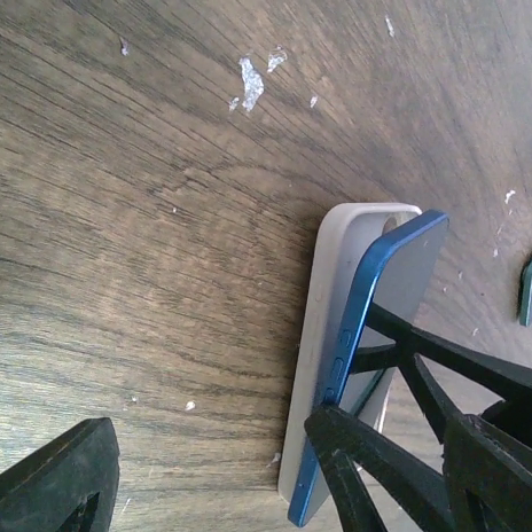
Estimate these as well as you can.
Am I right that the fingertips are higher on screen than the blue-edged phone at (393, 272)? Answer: No
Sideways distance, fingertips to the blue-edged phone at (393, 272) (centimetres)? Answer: Right: 4.0 cm
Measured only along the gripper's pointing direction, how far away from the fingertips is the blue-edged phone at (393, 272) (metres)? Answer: Approx. 0.071 m
